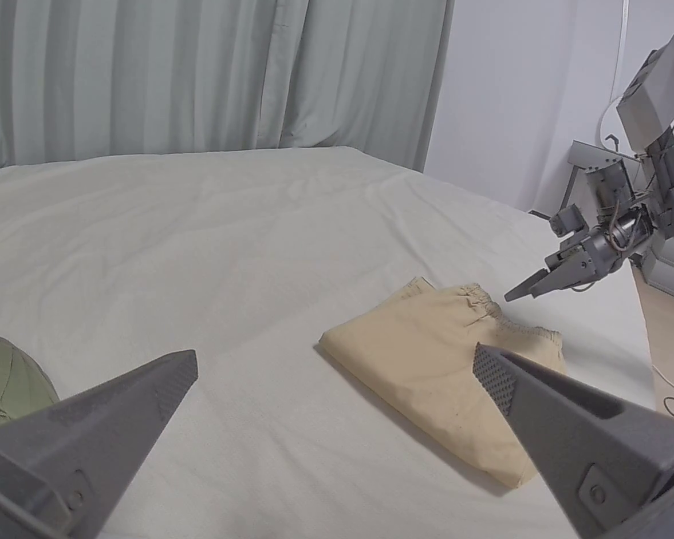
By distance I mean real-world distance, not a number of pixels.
1. Measure how far the point at [247, 167] and the point at [187, 336] are from each other.
76.4 cm
2. Estimate the camera's range to the point at [479, 275].
54.1 cm
3. Depth of the point at [566, 102] from the viewer?
168.3 cm
4. Is the point at [259, 230] nearer to the camera than the point at [455, 138], or the other way round?
The point at [259, 230]
5. Give the depth of the point at [320, 266] relative to the camera.
50.0 cm
6. Report the depth value at the point at [187, 336].
32.4 cm
7. What is the depth value of the point at [247, 167]?
94.6 cm
